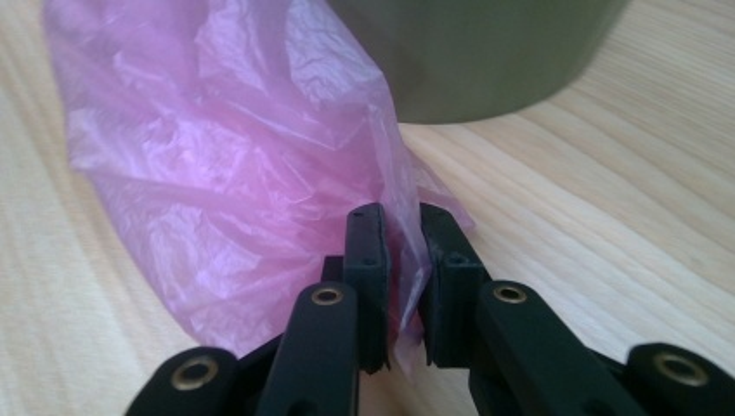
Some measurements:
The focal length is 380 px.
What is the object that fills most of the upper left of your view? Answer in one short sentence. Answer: It is a crinkled, translucent pink plastic bag.
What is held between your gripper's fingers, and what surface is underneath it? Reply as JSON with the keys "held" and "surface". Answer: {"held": "pink plastic bag", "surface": "light wooden tabletop"}
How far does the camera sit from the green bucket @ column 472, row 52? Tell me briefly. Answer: It's 11.6 centimeters away.
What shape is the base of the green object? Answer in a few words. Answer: Round, with a curved edge.
